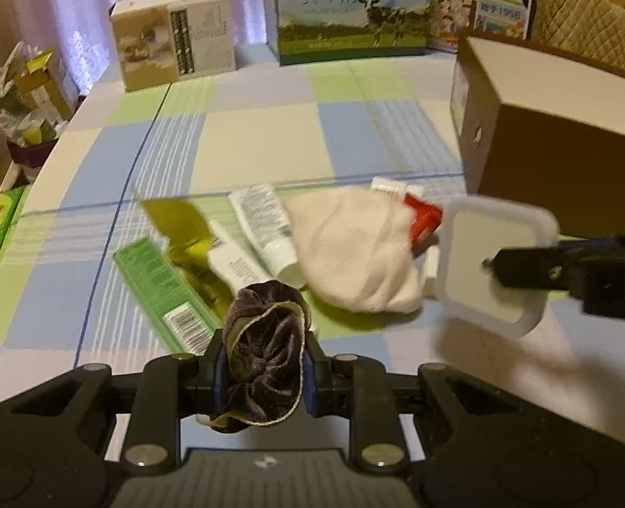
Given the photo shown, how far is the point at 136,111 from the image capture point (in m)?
0.510

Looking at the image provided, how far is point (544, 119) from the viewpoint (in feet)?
0.895

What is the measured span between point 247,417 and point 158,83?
1.924 feet

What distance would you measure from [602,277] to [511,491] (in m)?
0.103

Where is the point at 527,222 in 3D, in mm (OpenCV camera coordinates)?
(102, -14, 171)

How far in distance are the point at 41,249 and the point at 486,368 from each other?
0.397 meters

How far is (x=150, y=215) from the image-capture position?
222 millimetres

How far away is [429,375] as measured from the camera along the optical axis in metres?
0.093

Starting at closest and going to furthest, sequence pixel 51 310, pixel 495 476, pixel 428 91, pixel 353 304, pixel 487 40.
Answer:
pixel 495 476, pixel 353 304, pixel 51 310, pixel 487 40, pixel 428 91

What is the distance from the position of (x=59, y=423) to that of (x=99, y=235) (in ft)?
1.069

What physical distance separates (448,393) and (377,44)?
0.672 m

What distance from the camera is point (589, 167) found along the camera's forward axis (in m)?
0.289

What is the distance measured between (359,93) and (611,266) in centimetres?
48.4

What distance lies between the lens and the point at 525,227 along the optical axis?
172 millimetres

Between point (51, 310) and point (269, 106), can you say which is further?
point (269, 106)

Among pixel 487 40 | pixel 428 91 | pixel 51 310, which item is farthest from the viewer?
pixel 428 91

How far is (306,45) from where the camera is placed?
1.949ft

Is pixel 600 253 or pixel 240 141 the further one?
pixel 240 141

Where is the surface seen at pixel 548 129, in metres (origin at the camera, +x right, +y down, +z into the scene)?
(0.195, -0.097, 0.277)

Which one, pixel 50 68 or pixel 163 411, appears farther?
pixel 50 68

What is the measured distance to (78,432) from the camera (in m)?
0.062

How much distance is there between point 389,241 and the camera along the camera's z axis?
0.870 ft

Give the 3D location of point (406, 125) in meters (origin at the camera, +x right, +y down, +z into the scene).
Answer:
(0.120, -0.159, 0.481)
